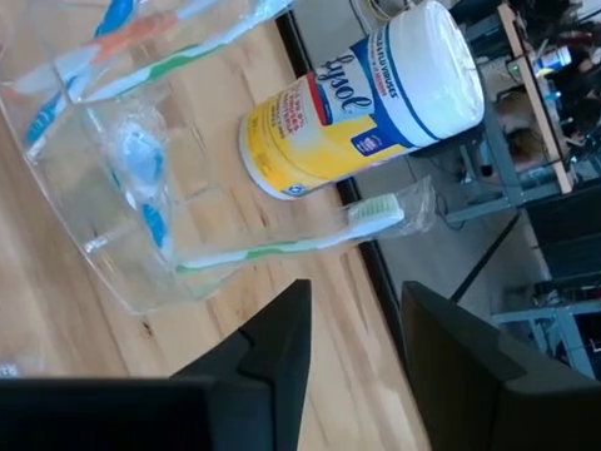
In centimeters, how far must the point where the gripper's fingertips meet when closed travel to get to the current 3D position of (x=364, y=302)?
41.2

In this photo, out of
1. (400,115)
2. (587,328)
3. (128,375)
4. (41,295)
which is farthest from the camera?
(587,328)

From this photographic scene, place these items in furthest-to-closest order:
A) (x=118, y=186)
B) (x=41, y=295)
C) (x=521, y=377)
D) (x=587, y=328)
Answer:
(x=587, y=328) → (x=41, y=295) → (x=118, y=186) → (x=521, y=377)

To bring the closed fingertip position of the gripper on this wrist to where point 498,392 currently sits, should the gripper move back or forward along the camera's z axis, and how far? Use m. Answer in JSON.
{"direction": "back", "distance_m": 0.051}

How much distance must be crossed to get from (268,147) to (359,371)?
0.272 meters

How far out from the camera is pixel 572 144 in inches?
106.27

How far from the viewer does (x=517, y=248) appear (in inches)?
169.18

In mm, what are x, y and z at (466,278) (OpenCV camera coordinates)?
(1302, 417, 3123)

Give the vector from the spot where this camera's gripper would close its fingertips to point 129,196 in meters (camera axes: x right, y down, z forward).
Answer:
(-0.108, -0.035, 0.115)

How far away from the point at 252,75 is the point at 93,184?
0.236 metres

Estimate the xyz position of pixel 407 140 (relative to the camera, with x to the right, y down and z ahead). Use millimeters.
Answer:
(88, -69, 328)

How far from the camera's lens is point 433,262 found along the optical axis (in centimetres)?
279.9

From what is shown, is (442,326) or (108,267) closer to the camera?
(442,326)

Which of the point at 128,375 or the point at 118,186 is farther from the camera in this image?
the point at 128,375

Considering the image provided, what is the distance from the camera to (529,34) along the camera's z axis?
273.8 centimetres

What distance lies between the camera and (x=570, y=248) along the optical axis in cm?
413.6

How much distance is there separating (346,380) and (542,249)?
4688mm

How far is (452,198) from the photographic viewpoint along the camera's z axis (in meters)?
3.337

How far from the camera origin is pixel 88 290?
0.901ft

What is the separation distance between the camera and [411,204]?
7.96 inches

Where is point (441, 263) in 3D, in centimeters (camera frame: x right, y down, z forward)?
(102.0, 27.6, 289.1)

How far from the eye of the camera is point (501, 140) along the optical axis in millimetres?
2829

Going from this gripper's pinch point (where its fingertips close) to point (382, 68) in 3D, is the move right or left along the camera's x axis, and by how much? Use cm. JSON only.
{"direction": "right", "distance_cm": 4.6}

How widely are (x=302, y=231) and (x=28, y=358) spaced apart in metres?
0.176

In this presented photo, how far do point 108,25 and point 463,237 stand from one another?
11.213ft

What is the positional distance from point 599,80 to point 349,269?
312.2 cm

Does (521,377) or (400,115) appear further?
(400,115)
